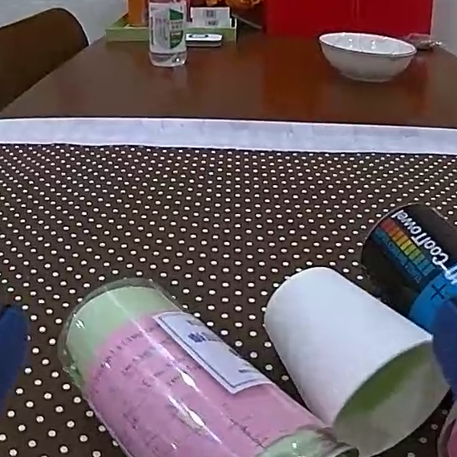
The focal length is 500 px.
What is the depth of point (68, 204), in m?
0.429
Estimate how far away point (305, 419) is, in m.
0.168
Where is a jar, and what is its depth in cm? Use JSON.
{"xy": [200, 415], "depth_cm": 16.7}
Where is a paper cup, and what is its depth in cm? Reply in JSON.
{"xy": [353, 359], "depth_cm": 19.8}
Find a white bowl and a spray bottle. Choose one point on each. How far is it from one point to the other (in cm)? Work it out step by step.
White bowl: at (366, 54), depth ≈ 77.1 cm
Spray bottle: at (166, 14), depth ≈ 82.4 cm
Offset across the image ≈ 34.3 cm
Depth offset = 82.4 - 77.1 = 5.3 cm
Straight-line distance = √(offset across the image² + depth offset²) = √(34.3² + 5.3²) = 34.7 cm
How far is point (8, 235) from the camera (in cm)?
38.2
